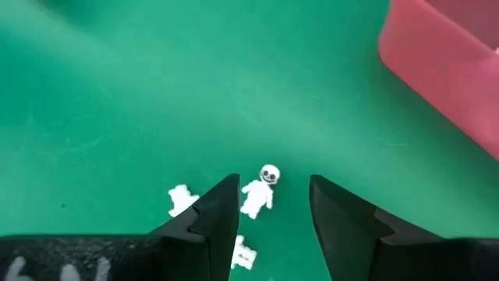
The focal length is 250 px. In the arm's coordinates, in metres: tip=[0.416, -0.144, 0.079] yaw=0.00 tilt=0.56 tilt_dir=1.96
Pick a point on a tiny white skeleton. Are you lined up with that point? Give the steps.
Tiny white skeleton: at (259, 191)
Where the gripper would land: (287, 183)
Gap right in the image ≈ -0.018 m
Gap up in the image ≈ -0.004 m
Image right, in the arm's axes = (cos(yaw), sin(yaw)) = (cos(0.00), sin(0.00)) = (1.000, 0.000)
Image up, in the arm's axes = (-sin(yaw), cos(yaw)) = (0.000, 1.000)
Move = gap right × image right + gap up × image up = -0.018 × (1.000, 0.000) + (-0.004) × (0.000, 1.000) = (-0.018, -0.004) m
Goal = tip + move = (0.416, -0.144) + (-0.018, -0.004) = (0.398, -0.148) m
Distance to move = √((-0.018)² + (-0.004)²) = 0.018 m
Lined up (within 0.02 m)? 0.018 < 0.02, so yes
